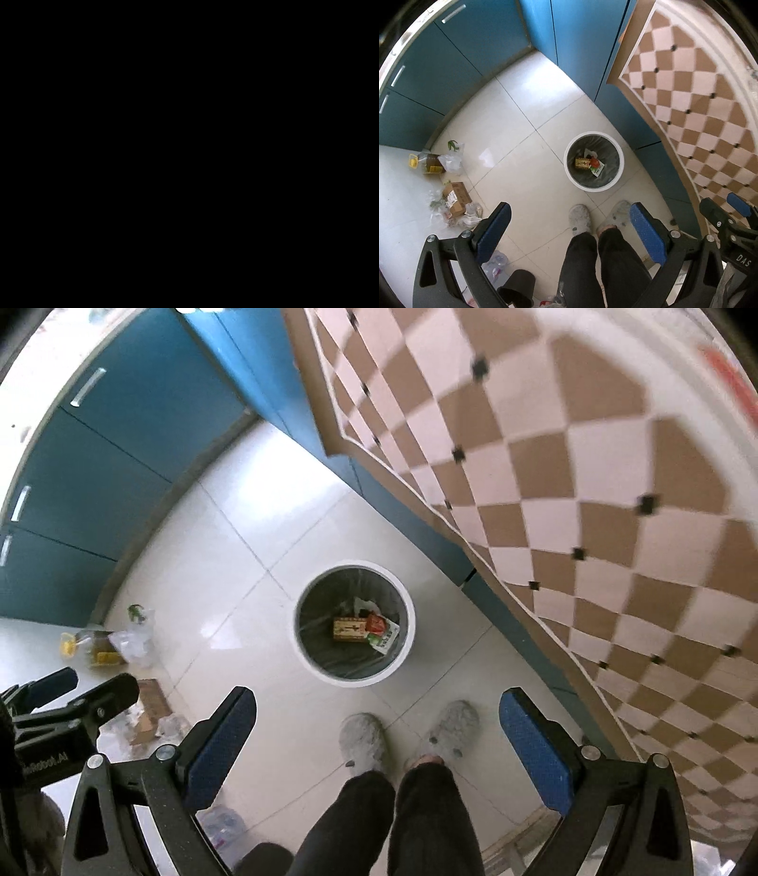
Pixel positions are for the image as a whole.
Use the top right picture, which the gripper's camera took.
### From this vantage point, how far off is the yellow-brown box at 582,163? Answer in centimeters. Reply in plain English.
The yellow-brown box at 582,163 lies at roughly 73.0 cm from the camera.

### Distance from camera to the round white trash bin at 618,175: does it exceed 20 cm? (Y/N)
Y

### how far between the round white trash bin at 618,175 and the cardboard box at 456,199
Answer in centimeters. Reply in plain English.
From the round white trash bin at 618,175 to the cardboard box at 456,199 it is 94.1 cm.

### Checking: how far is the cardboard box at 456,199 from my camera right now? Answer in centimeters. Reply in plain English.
Relative to the camera, the cardboard box at 456,199 sits at a depth of 68.7 cm.

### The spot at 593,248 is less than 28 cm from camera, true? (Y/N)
N

